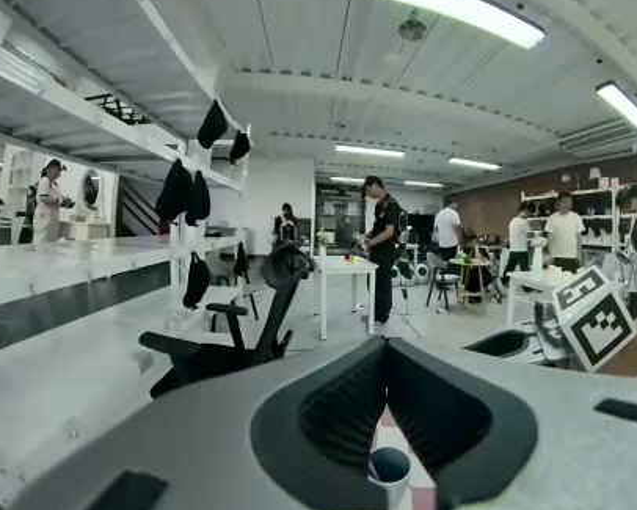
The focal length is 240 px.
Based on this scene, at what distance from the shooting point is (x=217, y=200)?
524.3cm

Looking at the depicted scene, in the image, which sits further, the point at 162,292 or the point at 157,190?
the point at 157,190

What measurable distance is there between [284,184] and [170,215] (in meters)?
4.223

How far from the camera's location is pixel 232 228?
5215 mm

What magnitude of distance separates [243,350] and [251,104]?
327.8cm

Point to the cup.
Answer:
[386,466]

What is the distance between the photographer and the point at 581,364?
124 mm

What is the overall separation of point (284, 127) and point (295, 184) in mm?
1291

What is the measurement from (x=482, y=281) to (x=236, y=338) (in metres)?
3.048

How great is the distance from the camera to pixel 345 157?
14.737ft

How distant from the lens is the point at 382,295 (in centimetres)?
253.1

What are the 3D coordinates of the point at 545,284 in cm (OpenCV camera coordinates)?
(153.1, 26.8, 117.0)

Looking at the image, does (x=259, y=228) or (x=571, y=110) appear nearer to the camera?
(x=571, y=110)

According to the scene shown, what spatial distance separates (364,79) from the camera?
88.78 inches

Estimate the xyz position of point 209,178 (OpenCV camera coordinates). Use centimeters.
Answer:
(-66.0, -43.5, 135.4)

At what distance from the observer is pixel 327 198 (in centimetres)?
482.1

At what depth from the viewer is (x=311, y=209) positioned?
16.720ft

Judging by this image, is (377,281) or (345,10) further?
(377,281)
